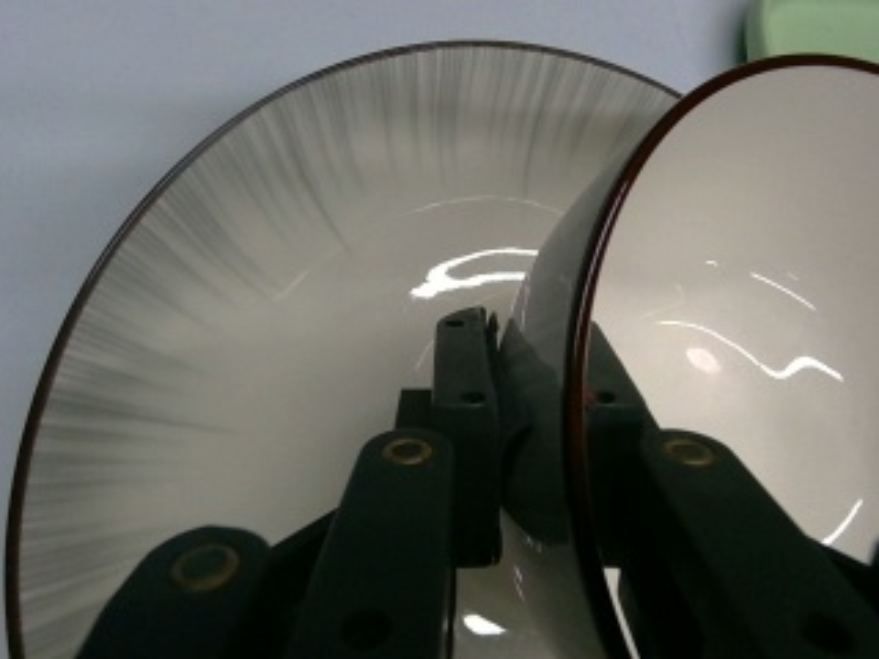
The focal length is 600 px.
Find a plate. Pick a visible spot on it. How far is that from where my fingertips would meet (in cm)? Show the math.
Where the fingertips would meet: pixel (507, 363), depth: about 11.2 cm
Plate: pixel (352, 215), depth: about 12.9 cm
Forward = object depth - fingertip depth = 12.9 - 11.2 = 1.7 cm
Right of the fingertips: about -3.2 cm
Down from the fingertips: about -3.1 cm
Distance = sqrt(forward^2 + right^2 + down^2) = sqrt(1.7^2 + (-3.2)^2 + (-3.1)^2) = 4.8 cm
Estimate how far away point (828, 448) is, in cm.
14.6
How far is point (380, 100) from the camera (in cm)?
12.1
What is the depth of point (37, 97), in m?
0.126
